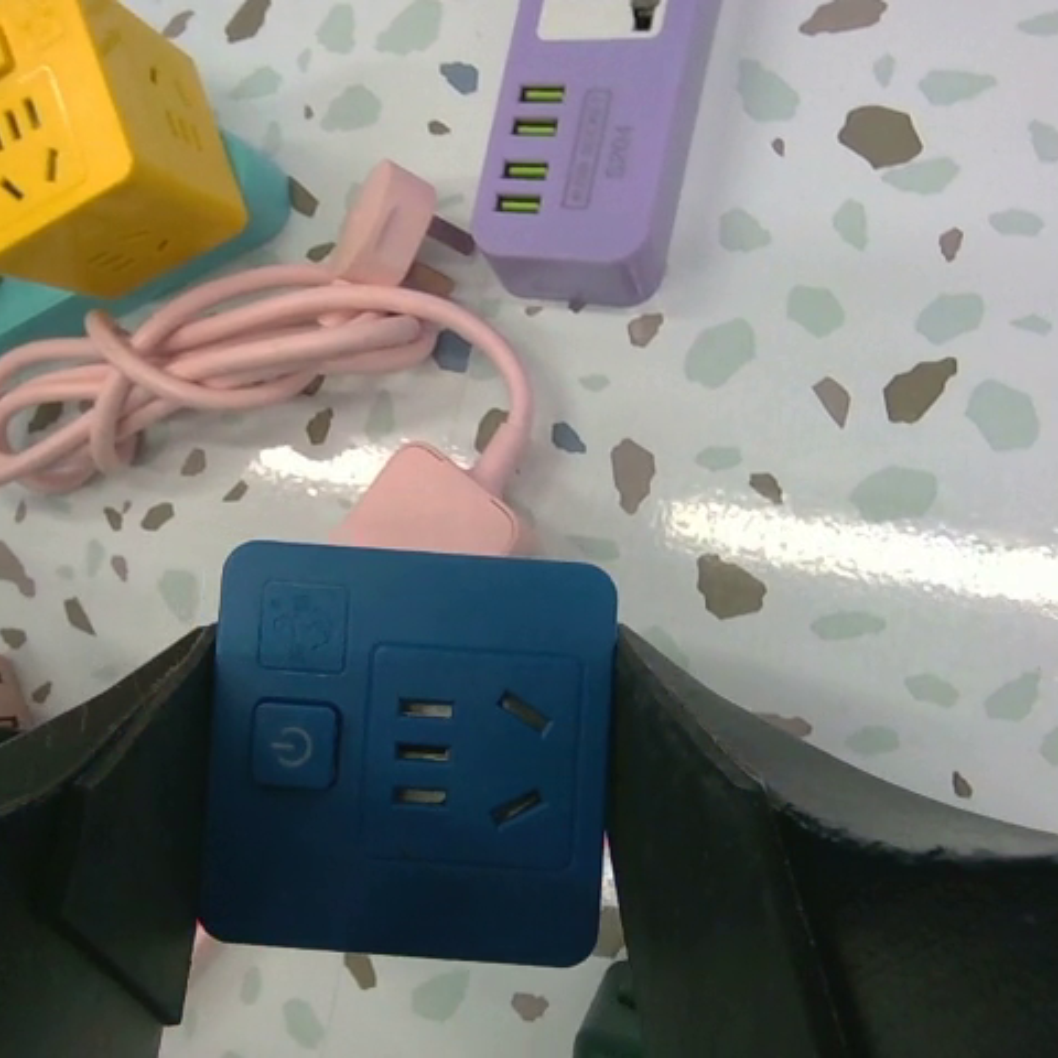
**In a copy of this image mirrored left-to-right, is the purple plastic power strip to the left or right of the blue plug block seen at (406, 781)?
A: right
B: left**
B

**Asked to hand over the left-hand one of the two as seen in the picture, which would you give, the blue plug block seen at (406, 781) or the purple plastic power strip?
A: the purple plastic power strip
B: the blue plug block**
B

**Towing the purple plastic power strip and the blue plug block seen at (406, 781) away from the lens together, is the blue plug block seen at (406, 781) the trailing one?
A: no
B: yes**
B

**Suppose both were swapped for identical balls at the same spots. Which ball would appear larger, the blue plug block seen at (406, 781) or the purple plastic power strip?
A: the blue plug block
B: the purple plastic power strip**
A

**In a NumPy image array indexed as img[row, col] with row 0 at the top, is the row index of the blue plug block seen at (406, 781) smaller than that of the purple plastic power strip?
A: no
B: yes**
A

